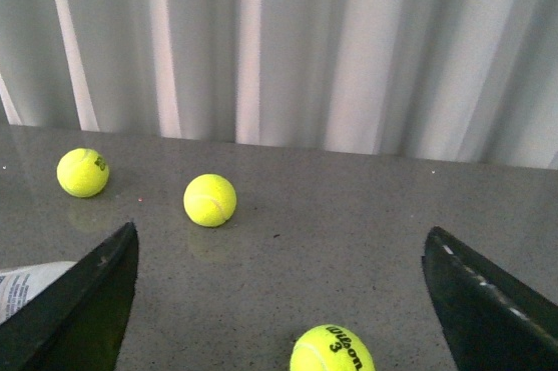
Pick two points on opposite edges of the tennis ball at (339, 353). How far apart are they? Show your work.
Actual span ≈ 6.1 cm
Endpoints: (292, 353), (369, 353)
Span in pixels = 369 − 292 = 77 px
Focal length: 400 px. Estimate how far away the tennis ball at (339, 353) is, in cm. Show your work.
Depth = focal length × actual span ÷ span in pixels = 400 × 6.1 ÷ 77 = 31.7 cm
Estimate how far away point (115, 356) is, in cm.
8.8
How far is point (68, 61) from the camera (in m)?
0.665
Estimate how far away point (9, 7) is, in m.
0.638
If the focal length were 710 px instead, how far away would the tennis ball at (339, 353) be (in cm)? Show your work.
Depth = focal length × actual span ÷ span in pixels = 710 × 6.1 ÷ 77 = 56.2 cm
